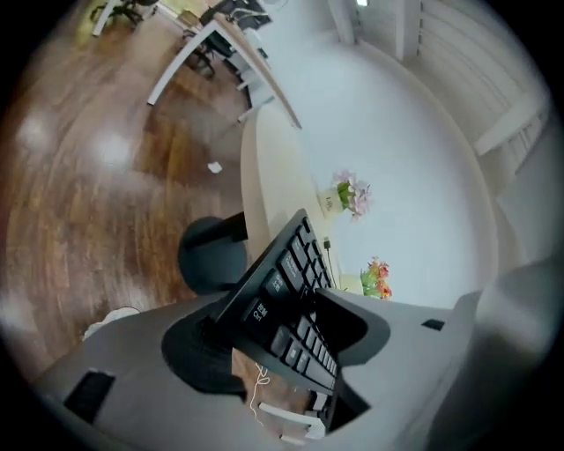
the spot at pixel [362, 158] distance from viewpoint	49.3 in
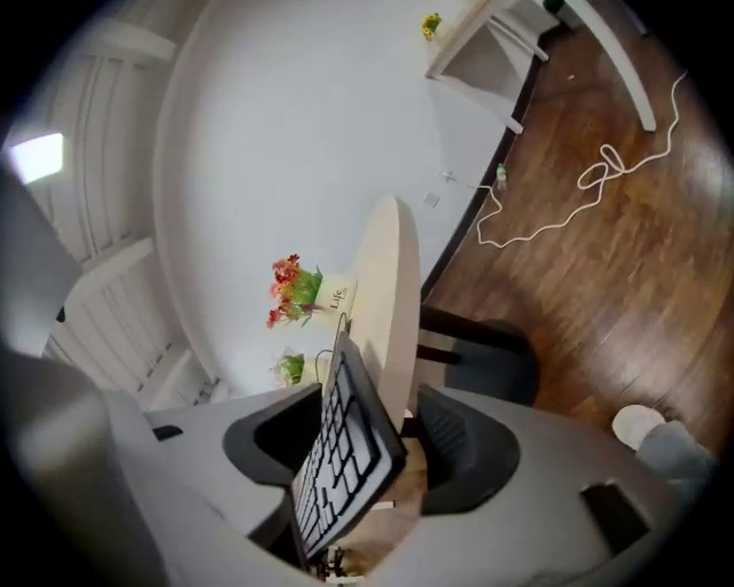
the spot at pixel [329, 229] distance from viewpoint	49.8 in
